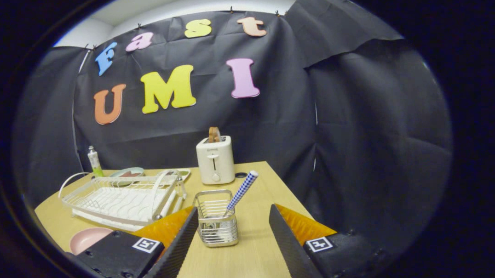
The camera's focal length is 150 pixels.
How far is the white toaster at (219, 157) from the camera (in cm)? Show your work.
True size ≈ 12.3 cm
Edge pixels: (197, 161), (233, 156)
Apparent size = √((233 - 197)² + (161 - 156)²) = 36 px
Depth = focal length × true size / apparent size = 150 × 12.3 / 36 = 51.2 cm
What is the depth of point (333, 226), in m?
0.623
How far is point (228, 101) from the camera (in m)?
0.801
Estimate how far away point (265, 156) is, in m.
0.876
